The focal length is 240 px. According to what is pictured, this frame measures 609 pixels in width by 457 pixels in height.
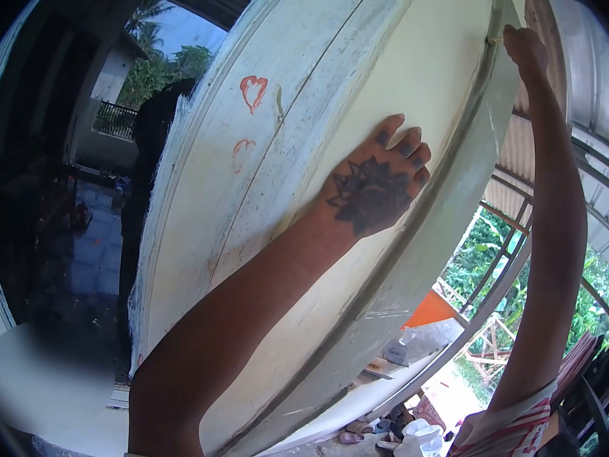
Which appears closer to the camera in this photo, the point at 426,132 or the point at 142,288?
the point at 142,288

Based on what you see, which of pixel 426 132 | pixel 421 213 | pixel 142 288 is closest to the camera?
pixel 142 288

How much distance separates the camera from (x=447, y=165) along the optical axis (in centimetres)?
31.8

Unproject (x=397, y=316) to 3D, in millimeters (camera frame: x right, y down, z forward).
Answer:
(222, 208, 499)

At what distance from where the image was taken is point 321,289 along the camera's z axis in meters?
0.33

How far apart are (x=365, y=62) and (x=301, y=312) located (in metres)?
0.33

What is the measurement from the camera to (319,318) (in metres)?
0.36

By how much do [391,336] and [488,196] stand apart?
11.502 ft

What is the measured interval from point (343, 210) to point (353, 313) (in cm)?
24.7

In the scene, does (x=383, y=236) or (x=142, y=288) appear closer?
(x=142, y=288)

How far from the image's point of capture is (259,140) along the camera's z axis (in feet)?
0.62

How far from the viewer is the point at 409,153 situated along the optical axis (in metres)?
0.22

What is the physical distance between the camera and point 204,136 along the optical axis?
164 millimetres

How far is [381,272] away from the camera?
369mm

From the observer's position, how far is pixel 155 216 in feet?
0.60

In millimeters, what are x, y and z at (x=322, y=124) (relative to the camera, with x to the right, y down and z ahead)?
(17, -99, 207)

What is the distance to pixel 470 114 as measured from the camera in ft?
0.95

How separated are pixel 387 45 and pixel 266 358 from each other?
0.48m

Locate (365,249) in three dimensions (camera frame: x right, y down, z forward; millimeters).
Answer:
(88, 30, 329)

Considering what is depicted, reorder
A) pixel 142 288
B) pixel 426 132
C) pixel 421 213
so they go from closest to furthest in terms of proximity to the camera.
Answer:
1. pixel 142 288
2. pixel 426 132
3. pixel 421 213

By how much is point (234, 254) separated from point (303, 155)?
12.1cm

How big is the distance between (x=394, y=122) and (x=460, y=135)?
18.7cm
